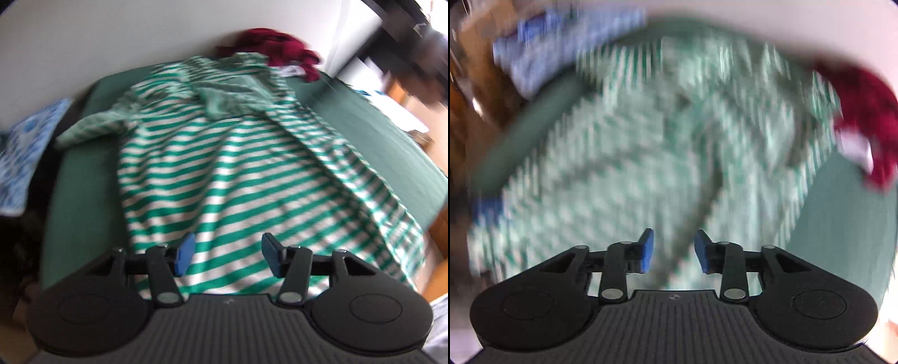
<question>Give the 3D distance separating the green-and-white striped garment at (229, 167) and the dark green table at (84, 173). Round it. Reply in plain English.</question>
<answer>Taking depth into account, the green-and-white striped garment at (229, 167) and the dark green table at (84, 173) are 23 cm apart.</answer>
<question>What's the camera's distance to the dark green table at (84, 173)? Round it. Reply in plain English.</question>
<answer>The distance from the camera to the dark green table at (84, 173) comes out to 28 cm.</answer>
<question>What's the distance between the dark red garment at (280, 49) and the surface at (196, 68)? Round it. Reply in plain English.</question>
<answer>The direct distance between the dark red garment at (280, 49) and the surface at (196, 68) works out to 29 cm.</answer>
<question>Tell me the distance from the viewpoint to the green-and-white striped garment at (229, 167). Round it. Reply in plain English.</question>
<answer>The depth of the green-and-white striped garment at (229, 167) is 30 cm.</answer>
